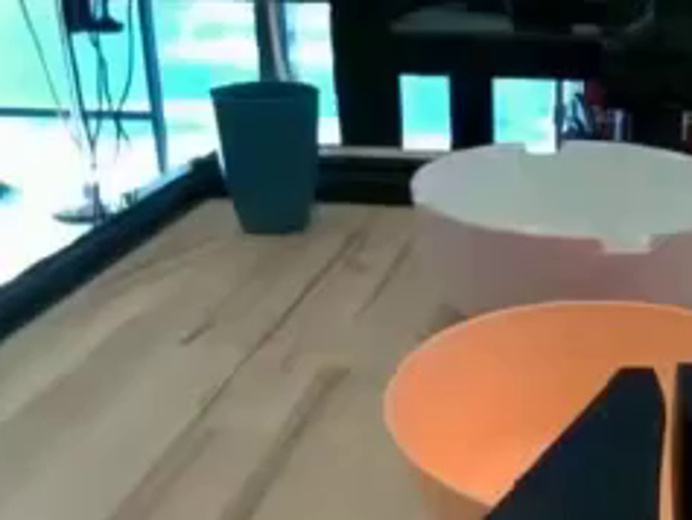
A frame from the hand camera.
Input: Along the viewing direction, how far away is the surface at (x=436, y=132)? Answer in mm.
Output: 1148
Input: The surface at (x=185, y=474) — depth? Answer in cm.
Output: 44.6
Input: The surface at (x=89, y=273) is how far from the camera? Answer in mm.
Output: 687
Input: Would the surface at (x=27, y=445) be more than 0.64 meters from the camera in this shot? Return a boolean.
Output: false
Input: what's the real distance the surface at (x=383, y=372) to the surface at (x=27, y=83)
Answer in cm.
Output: 363.3
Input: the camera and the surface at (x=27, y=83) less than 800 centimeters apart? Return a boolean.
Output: true
